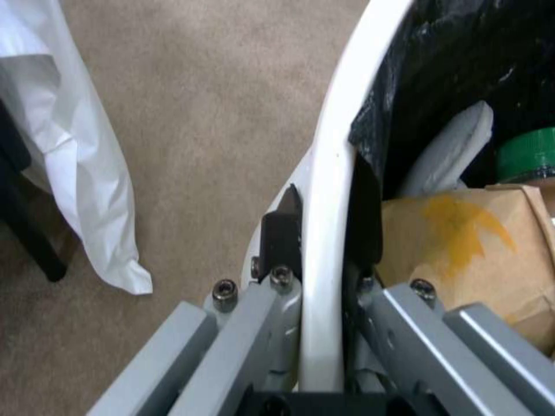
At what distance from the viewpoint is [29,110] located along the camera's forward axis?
11.18 inches

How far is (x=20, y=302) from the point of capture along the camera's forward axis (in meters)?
0.418

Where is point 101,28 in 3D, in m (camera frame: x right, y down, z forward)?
(-0.467, -0.357, 0.745)

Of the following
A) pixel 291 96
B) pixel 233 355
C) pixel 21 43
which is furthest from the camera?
pixel 291 96

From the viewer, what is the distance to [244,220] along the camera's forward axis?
21.88 inches

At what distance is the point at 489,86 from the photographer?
0.168 metres

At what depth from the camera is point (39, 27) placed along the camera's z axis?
256 mm

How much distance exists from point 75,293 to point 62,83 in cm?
26.1

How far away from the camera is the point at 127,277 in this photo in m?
0.439

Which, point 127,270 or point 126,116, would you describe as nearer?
point 127,270

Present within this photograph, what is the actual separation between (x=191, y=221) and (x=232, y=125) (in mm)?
218

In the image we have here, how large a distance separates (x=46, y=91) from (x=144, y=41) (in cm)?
53.7

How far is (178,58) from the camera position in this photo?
741 millimetres

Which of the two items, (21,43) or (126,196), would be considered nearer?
(21,43)

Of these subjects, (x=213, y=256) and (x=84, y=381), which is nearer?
(x=84, y=381)

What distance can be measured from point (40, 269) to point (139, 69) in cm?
42.1

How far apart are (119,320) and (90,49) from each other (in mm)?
549

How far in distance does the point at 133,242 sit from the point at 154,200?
0.316 feet

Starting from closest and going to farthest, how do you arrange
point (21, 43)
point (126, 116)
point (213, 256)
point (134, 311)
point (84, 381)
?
point (21, 43)
point (84, 381)
point (134, 311)
point (213, 256)
point (126, 116)

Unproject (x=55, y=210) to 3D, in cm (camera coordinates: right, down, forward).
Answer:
(-38.5, 0.4, 48.6)

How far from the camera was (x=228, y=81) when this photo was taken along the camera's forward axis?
73.9cm

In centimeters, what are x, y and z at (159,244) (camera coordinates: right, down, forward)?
(-20.7, 4.9, 49.9)

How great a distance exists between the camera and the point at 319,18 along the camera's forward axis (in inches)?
40.51
